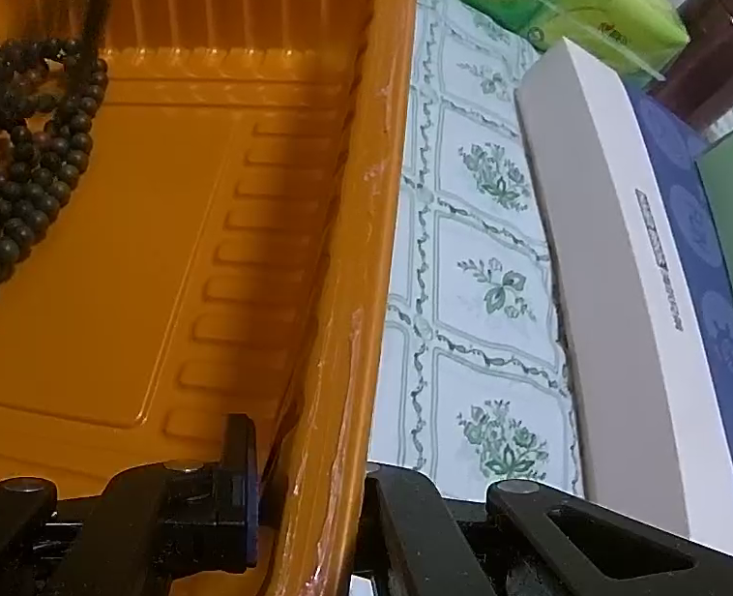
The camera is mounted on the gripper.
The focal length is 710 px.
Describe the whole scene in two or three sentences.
An orange plastic tray takes up the left side of the view, with a string of dark round beads in its upper left part. To the right is a white covering with a green floral pattern, with a long white box and a blue patterned item beside it. Black gripper parts are visible along the bottom edge, on either side of the tray's rim.
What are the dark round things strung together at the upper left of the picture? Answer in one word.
Beads
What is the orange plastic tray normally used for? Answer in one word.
Storage
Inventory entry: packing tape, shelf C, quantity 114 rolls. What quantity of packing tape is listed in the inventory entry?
The entry lists 114 rolls of packing tape.
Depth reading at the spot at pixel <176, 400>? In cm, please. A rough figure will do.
19 centimeters
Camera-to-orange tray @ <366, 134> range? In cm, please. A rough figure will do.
15 centimeters
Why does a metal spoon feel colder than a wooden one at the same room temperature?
Metal conducts heat away from your hand faster than wood does.
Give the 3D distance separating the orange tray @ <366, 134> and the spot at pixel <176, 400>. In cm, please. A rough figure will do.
9 centimeters
